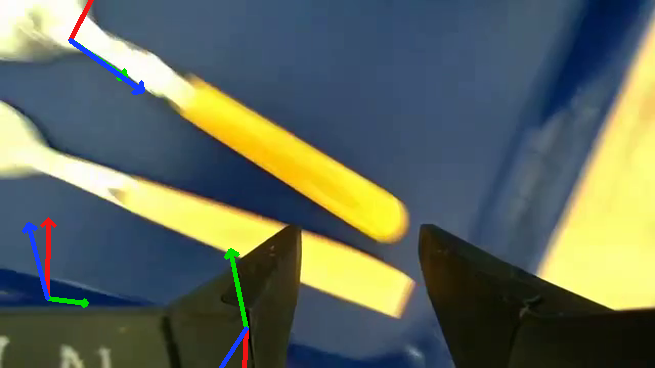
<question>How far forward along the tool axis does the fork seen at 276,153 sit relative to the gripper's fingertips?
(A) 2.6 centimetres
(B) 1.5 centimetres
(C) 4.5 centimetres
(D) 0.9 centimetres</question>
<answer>(A)</answer>
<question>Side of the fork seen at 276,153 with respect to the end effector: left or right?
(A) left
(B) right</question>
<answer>(A)</answer>
